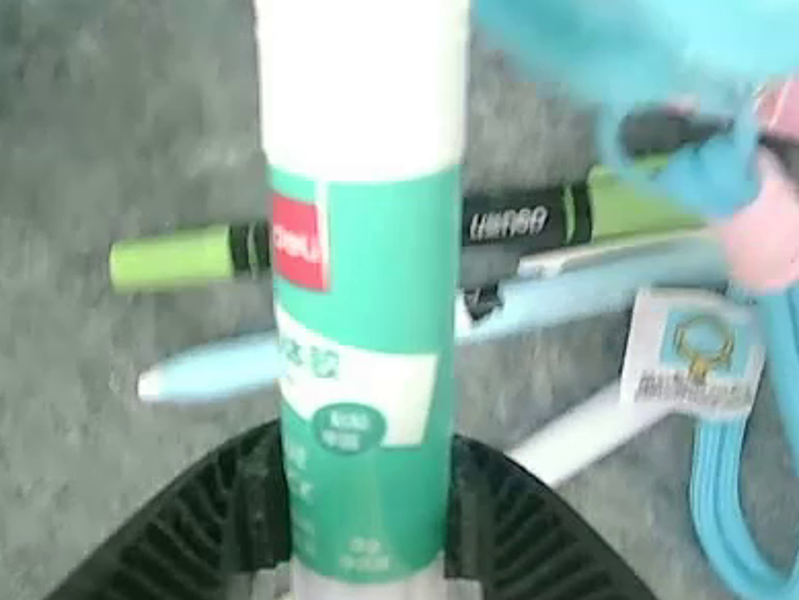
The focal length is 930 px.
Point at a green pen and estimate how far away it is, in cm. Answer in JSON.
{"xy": [179, 259], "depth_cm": 19.9}
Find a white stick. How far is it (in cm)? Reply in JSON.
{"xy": [569, 432], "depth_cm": 21.8}
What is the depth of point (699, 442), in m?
0.222
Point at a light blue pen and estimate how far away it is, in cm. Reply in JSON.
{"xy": [224, 366], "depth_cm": 21.0}
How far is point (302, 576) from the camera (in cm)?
12.7
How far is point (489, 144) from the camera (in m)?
0.199
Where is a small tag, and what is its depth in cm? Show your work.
Position in the image: (693, 358)
Edges: (628, 341), (762, 365)
Size in the image = √((762 - 628)² + (365 - 341)²) = 136 px
Real size ≈ 3.2 cm
Distance from the camera = focal length × real size / size in the image = 930 × 3.2 / 136 = 21.9 cm
